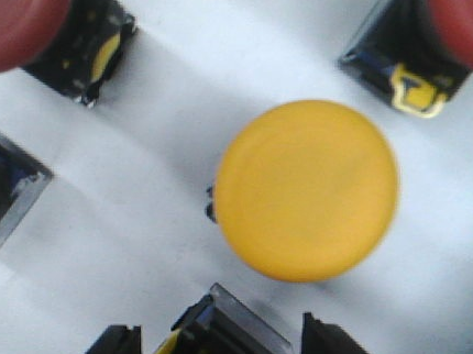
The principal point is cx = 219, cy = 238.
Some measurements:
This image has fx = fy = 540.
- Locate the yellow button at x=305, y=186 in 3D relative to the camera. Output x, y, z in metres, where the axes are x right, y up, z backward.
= 0.018, 0.011, -0.111
